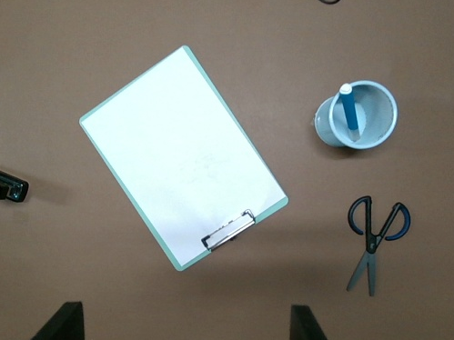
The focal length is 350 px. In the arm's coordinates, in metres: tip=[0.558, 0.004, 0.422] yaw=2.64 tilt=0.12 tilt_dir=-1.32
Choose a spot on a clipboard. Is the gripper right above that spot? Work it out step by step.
Clipboard: at (169, 138)
Spot straight below the gripper: (224, 213)
Error right in the picture ≈ -0.090 m
Error up in the picture ≈ 0.125 m
Picture right, in the arm's axes = (cos(yaw), sin(yaw)) = (cos(2.64), sin(2.64)) = (-0.877, 0.481)
Picture up, in the arm's axes = (-sin(yaw), cos(yaw)) = (-0.481, -0.877)
Move = error right × picture right + error up × picture up = -0.090 × (-0.877, 0.481) + 0.125 × (-0.481, -0.877) = (0.019, -0.153) m
New position = tip + move = (0.558, 0.004) + (0.019, -0.153) = (0.577, -0.149) m
Length of the move = √(0.019² + (-0.153)²) = 0.154 m
Lined up (within 0.02 m)? 0.154 ≥ 0.02, so no
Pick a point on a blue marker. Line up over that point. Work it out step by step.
Blue marker: at (348, 97)
Spot straight below the gripper: (224, 213)
Error right in the picture ≈ 0.166 m
Error up in the picture ≈ 0.163 m
Picture right, in the arm's axes = (cos(yaw), sin(yaw)) = (cos(2.64), sin(2.64)) = (-0.877, 0.481)
Picture up, in the arm's axes = (-sin(yaw), cos(yaw)) = (-0.481, -0.877)
Move = error right × picture right + error up × picture up = 0.166 × (-0.877, 0.481) + 0.163 × (-0.481, -0.877) = (-0.224, -0.063) m
New position = tip + move = (0.558, 0.004) + (-0.224, -0.063) = (0.334, -0.059) m
Length of the move = √((-0.224)² + (-0.063)²) = 0.233 m
Lined up to begin with (within 0.02 m)? 0.233 ≥ 0.02, so no
